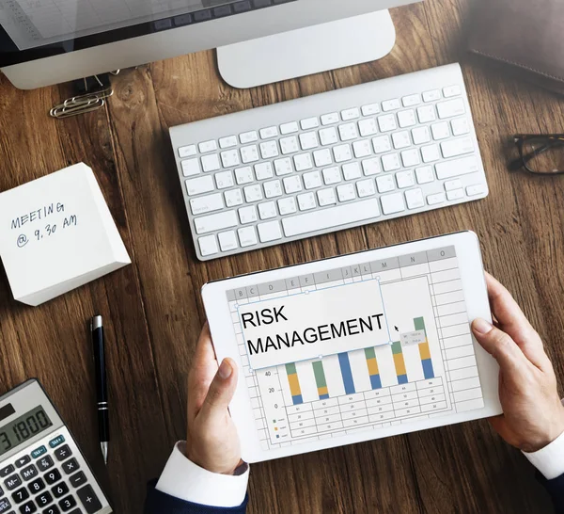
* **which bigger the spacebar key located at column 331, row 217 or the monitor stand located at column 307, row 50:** monitor stand
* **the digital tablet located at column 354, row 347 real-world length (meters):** 0.240
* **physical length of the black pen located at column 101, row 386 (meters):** 0.140
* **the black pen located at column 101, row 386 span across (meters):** 0.009
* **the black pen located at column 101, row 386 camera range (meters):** 0.796
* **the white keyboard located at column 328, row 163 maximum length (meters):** 0.279
